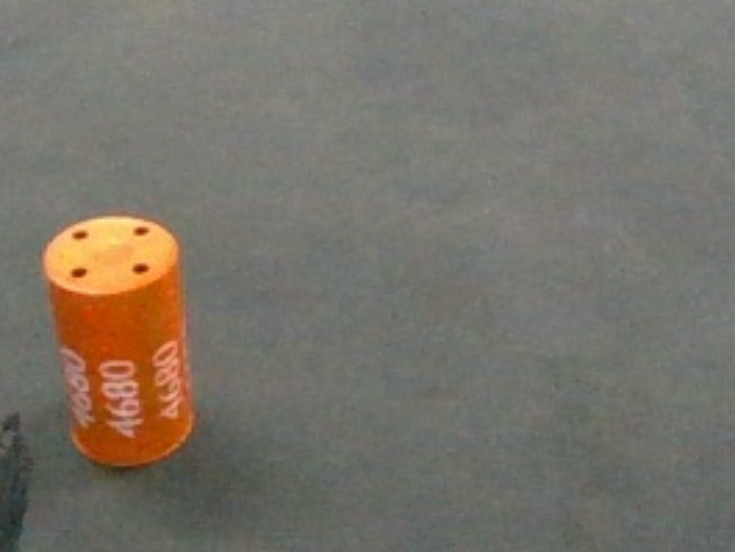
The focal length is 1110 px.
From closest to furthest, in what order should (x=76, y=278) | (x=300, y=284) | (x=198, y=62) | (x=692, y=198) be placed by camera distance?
(x=76, y=278) → (x=300, y=284) → (x=692, y=198) → (x=198, y=62)

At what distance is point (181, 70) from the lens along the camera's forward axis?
70.4cm

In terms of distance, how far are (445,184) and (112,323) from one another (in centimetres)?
26.3

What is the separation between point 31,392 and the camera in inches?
17.24

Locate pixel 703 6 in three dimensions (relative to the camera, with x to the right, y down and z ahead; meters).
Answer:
(0.252, -0.203, 0.829)

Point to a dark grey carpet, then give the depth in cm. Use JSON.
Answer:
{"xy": [545, 220], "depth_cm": 56.3}

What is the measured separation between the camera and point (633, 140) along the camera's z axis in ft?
2.105

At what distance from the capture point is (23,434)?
417 millimetres

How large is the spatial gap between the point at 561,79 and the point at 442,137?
12.2 cm

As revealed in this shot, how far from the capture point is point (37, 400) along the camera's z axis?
17.05 inches

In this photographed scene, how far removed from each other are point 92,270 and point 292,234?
0.180 meters

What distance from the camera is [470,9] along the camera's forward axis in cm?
80.8

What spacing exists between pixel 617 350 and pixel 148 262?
0.209m

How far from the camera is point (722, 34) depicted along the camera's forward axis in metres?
0.787

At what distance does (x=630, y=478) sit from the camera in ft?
1.360

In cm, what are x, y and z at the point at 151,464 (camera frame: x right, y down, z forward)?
(-7.9, 6.9, 41.0)

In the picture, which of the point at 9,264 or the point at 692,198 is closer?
the point at 9,264

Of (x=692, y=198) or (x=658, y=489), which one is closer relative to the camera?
(x=658, y=489)
